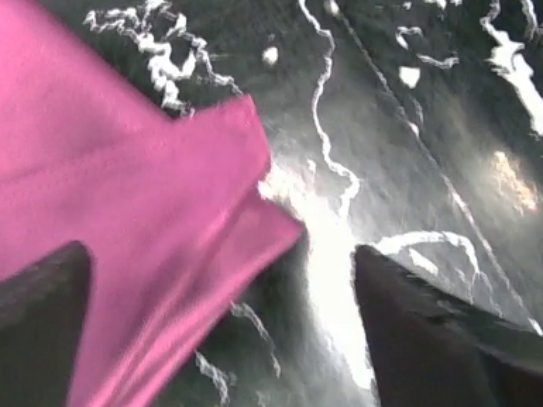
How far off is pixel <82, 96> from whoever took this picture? In this image, the depth of pixel <82, 96> is roughly 0.159 m.
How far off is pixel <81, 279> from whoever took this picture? In this image, the depth of pixel <81, 279> is roughly 0.137 m.
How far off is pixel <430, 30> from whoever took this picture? In this image, the depth of pixel <430, 30> is roughly 0.194 m.
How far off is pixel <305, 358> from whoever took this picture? In this image, the depth of pixel <305, 358> is roughly 0.192 m.
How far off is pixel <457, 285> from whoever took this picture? In this image, the depth of pixel <457, 285> is roughly 0.199 m.
